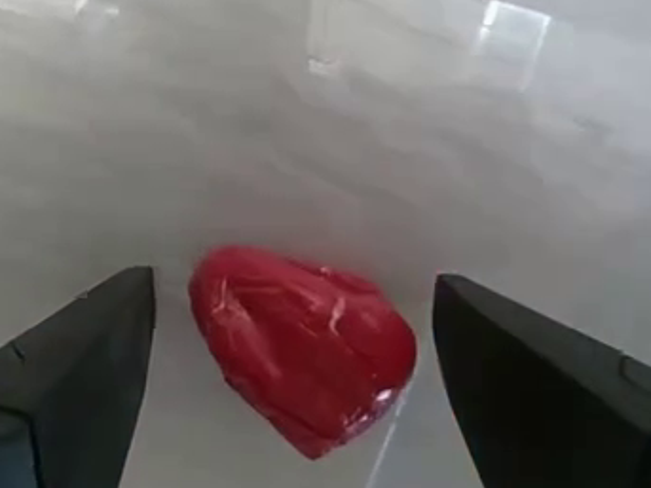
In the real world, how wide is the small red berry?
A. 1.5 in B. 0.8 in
A. 1.5 in

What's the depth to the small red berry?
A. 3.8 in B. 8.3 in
A. 3.8 in

